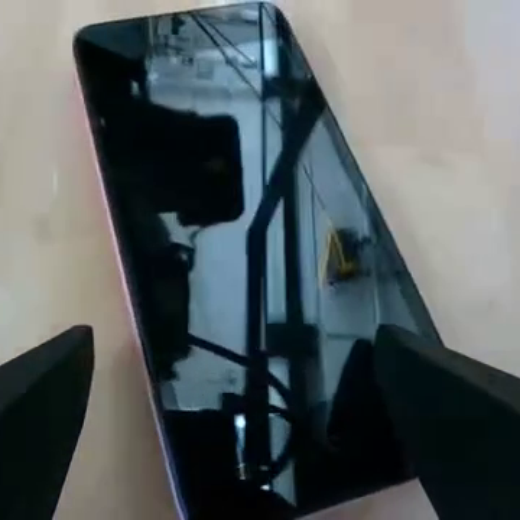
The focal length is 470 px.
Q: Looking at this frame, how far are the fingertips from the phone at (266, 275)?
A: 0.8 in, roughly.
